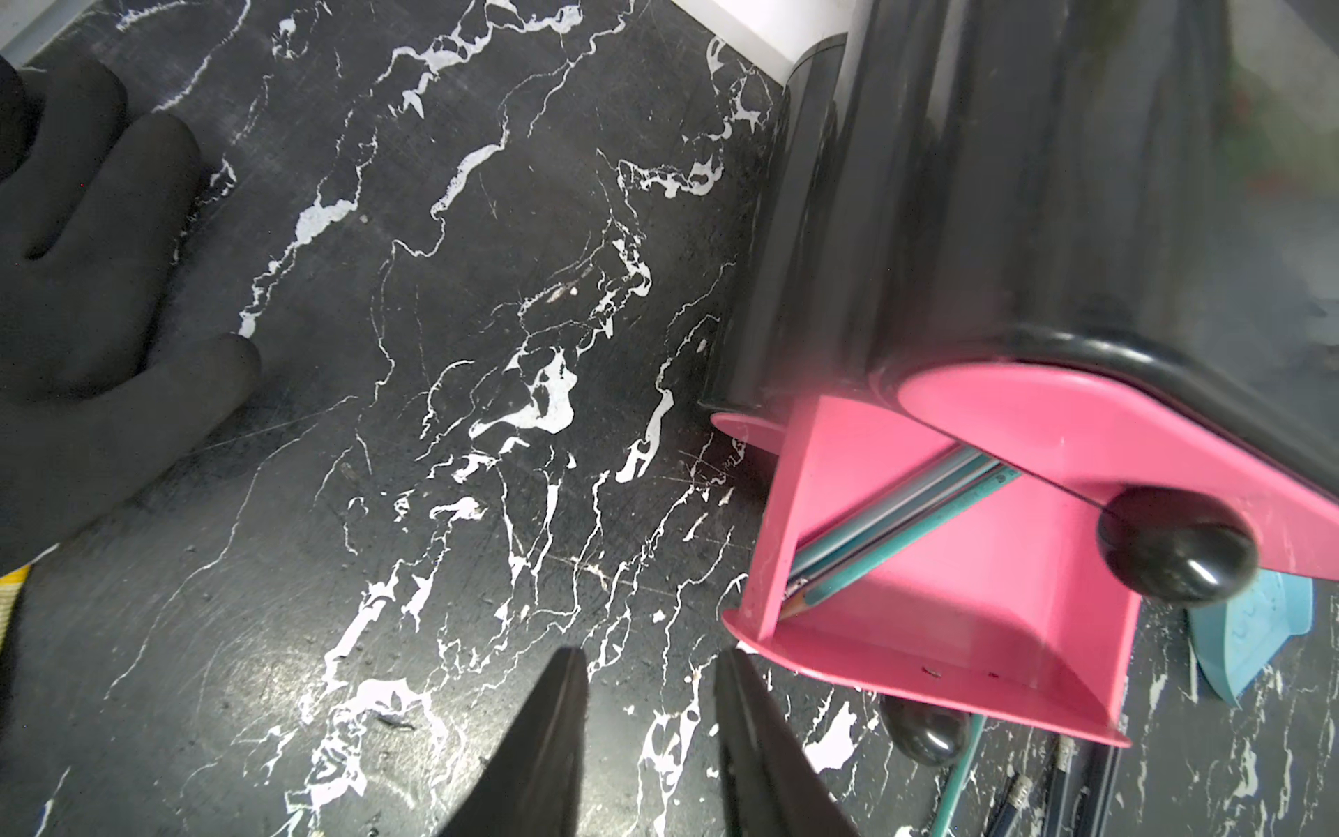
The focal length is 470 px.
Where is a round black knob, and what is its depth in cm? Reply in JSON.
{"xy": [1174, 542], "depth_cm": 12.2}
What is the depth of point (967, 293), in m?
0.109
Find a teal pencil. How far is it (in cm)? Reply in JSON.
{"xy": [978, 495], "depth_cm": 19.7}
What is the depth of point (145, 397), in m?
0.155
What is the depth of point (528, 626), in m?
0.219
